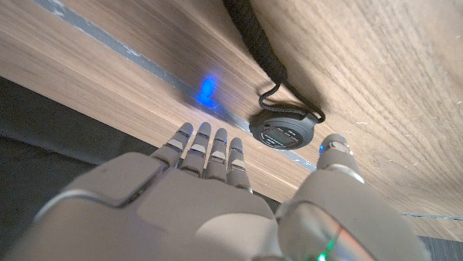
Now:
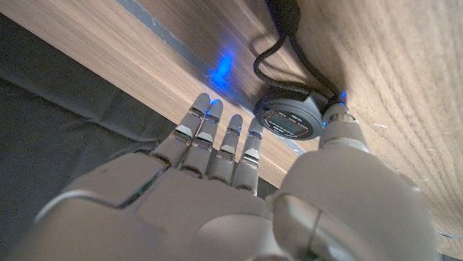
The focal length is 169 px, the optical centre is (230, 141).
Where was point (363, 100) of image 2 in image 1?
[342, 105]
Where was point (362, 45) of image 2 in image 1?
[330, 65]
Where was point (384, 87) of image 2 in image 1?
[355, 92]
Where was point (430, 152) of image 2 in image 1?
[408, 137]
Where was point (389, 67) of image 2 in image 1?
[354, 78]
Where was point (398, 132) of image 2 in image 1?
[377, 125]
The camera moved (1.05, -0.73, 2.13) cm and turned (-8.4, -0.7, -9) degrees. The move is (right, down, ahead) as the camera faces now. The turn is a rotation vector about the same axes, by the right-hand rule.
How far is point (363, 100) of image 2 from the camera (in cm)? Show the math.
Same point in image 1: (342, 105)
Lens distortion: small
Without the rotation = (342, 105) rotated by (8.4, 0.7, 9) degrees = (356, 97)
Shift in x = 356 − 363 = -7 px, too small to triangulate
Estimated depth ≈ 11.4 cm
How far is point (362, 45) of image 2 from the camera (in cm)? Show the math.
Same point in image 1: (330, 65)
Lens distortion: small, but non-square pixels can throw off triangulation
Estimated depth ≈ 8.7 cm
